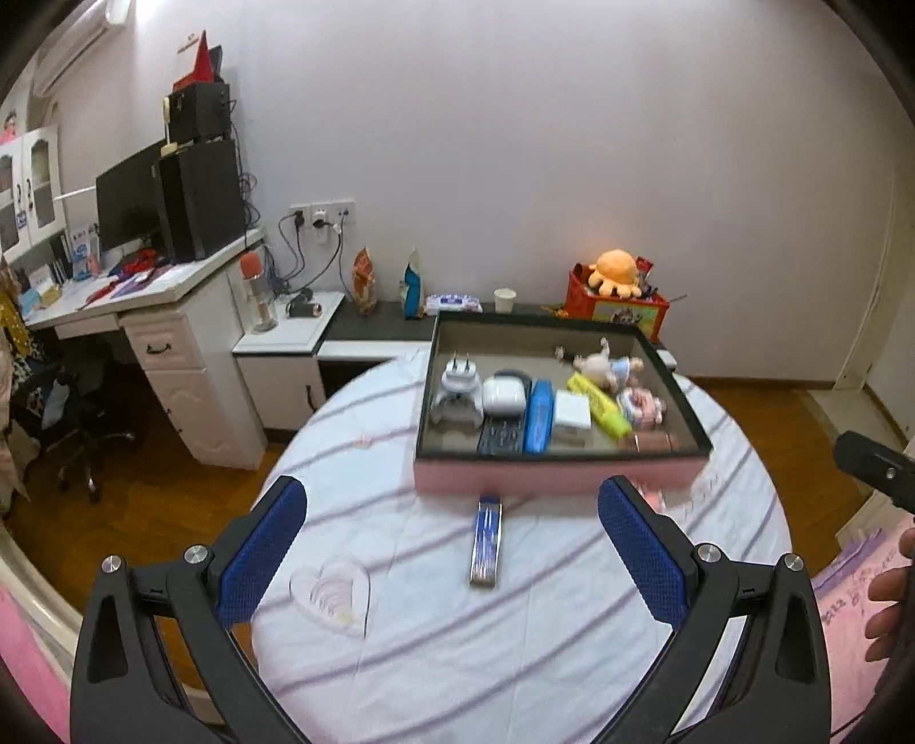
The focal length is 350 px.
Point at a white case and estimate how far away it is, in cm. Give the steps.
Location: (505, 395)
Endpoints: (482, 396), (526, 397)
Span in the image = sqrt((526 - 482)**2 + (397 - 396)**2) = 44 px
Physical span ~ 4.4 cm
Distance from the camera = focal length * physical span / span in the image = 350 * 4.4 / 44 = 35.0 cm
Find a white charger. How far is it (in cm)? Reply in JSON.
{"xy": [573, 411], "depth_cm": 34.6}
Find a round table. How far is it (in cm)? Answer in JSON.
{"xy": [515, 630], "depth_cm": 20.0}
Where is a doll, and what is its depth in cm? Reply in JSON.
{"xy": [607, 364], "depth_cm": 38.5}
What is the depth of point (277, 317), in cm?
109.7
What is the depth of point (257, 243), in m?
1.078
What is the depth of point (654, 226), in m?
1.078
